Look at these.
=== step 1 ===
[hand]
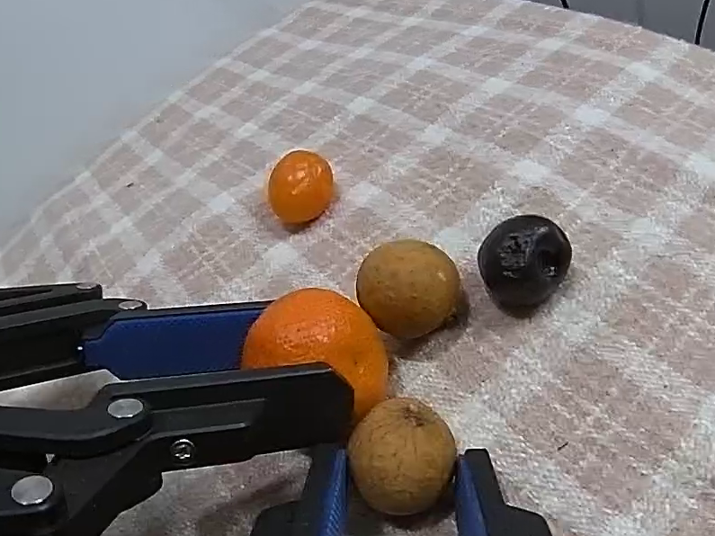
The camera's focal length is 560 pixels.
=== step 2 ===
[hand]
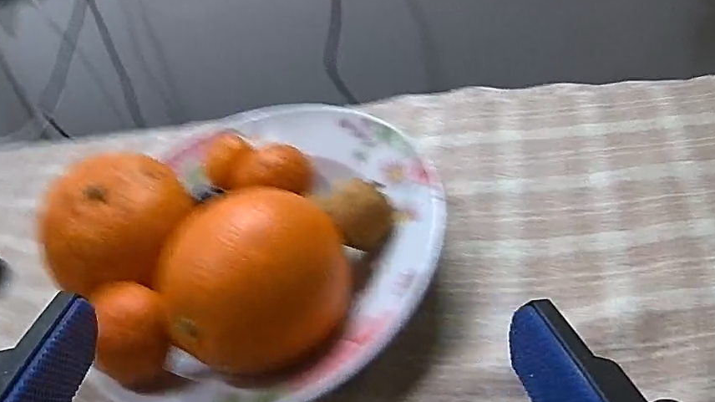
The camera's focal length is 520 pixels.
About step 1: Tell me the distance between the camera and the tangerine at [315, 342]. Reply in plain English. 12.8 centimetres from the camera.
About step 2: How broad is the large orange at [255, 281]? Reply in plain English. Close to 6.9 centimetres.
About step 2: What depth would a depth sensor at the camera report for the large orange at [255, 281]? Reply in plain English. Around 16.4 centimetres.
